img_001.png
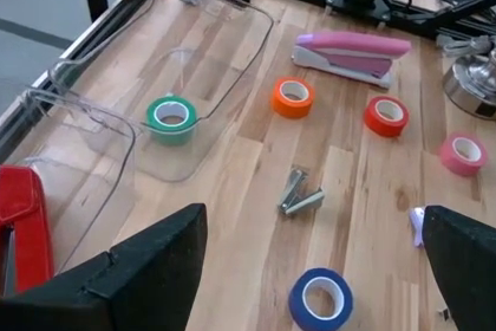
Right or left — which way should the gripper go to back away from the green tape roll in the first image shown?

Right

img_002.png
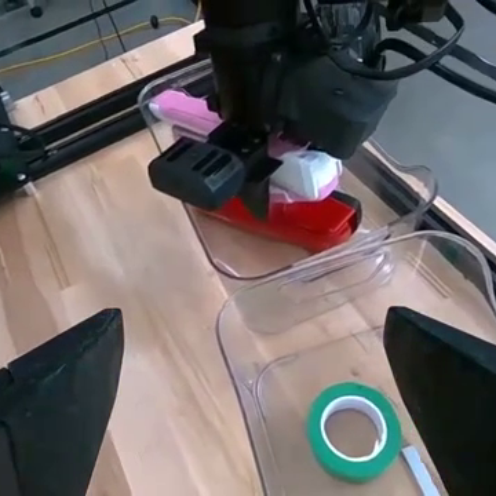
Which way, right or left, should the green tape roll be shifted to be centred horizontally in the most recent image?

Left

